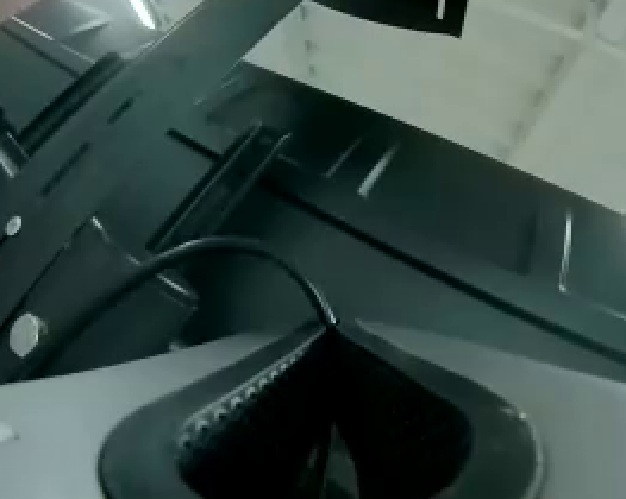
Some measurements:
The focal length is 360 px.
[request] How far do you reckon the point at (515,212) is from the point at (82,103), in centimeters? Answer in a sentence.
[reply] The distance separating the point at (515,212) and the point at (82,103) is roughly 38.7 cm.
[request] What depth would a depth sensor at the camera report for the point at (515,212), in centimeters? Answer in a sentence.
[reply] Relative to the camera, the point at (515,212) sits at a depth of 25.2 cm.
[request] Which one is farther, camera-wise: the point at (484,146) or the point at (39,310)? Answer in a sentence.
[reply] Depth comparison of the point at (484,146) and the point at (39,310): the farther is the point at (484,146).
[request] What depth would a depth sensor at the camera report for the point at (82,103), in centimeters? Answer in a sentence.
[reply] Seen from the camera, the point at (82,103) lies at a depth of 28.3 cm.
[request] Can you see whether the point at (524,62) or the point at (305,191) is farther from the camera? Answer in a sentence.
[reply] As for the point at (524,62) and the point at (305,191), the farther away is the point at (524,62).
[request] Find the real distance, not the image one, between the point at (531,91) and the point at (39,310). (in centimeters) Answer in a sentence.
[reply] In the real scene, the point at (531,91) and the point at (39,310) are separated by 188.3 cm, point to point.
